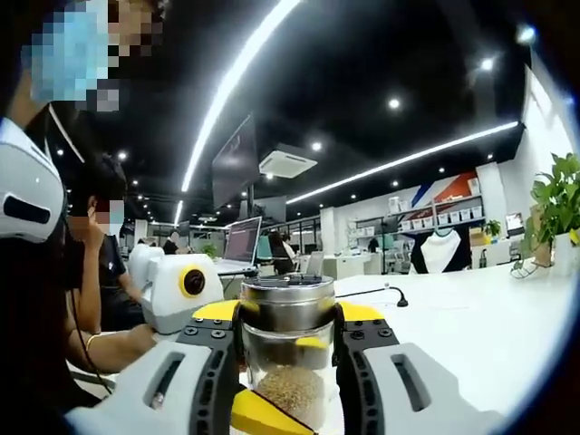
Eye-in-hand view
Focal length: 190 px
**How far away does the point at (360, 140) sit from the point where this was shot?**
about 3.11 m

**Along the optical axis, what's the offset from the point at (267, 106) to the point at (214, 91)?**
about -0.38 m

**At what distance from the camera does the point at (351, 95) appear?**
about 2.08 m

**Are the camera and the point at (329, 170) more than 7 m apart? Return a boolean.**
false

